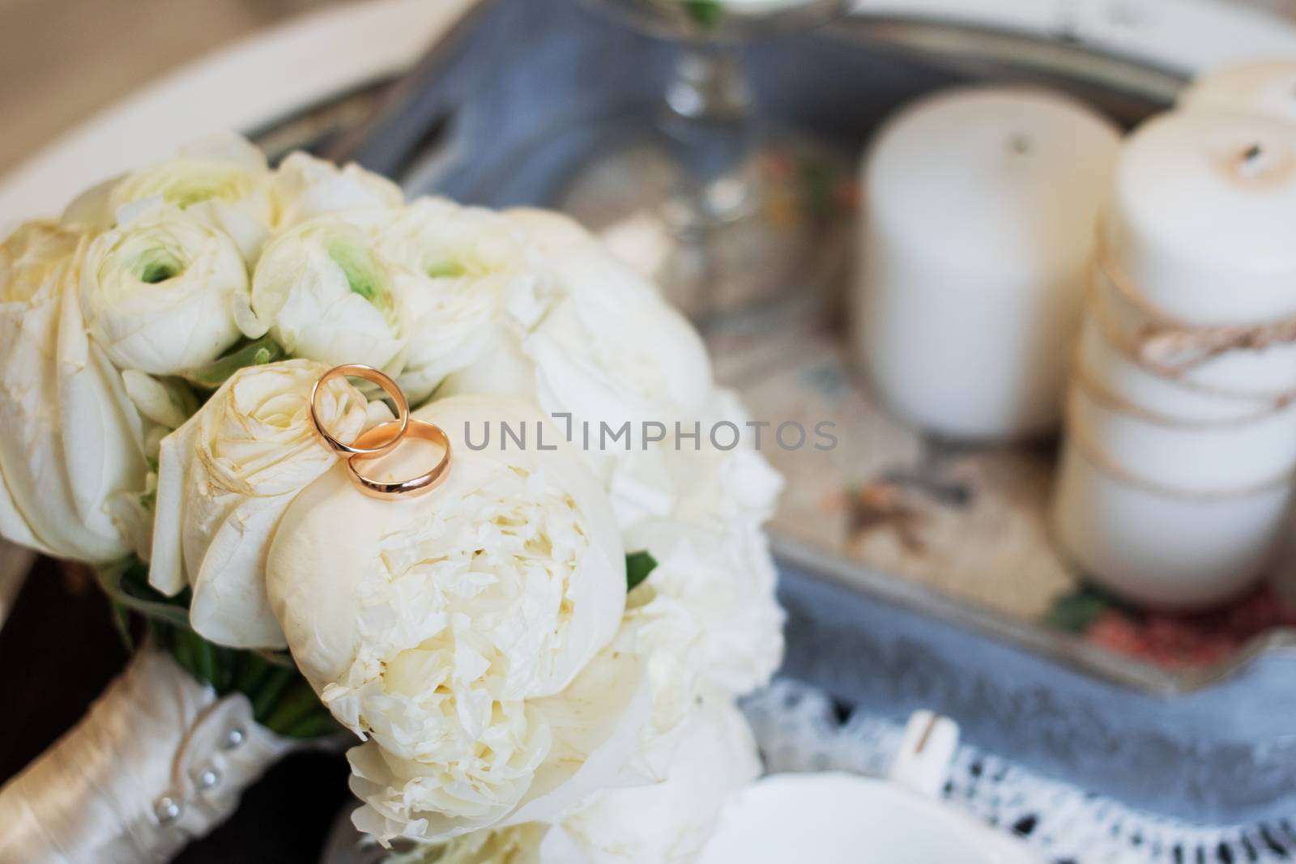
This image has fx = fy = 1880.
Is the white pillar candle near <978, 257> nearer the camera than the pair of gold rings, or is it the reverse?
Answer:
pair of gold rings
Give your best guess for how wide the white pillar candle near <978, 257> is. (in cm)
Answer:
6.5
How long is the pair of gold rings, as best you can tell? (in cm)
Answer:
2.7
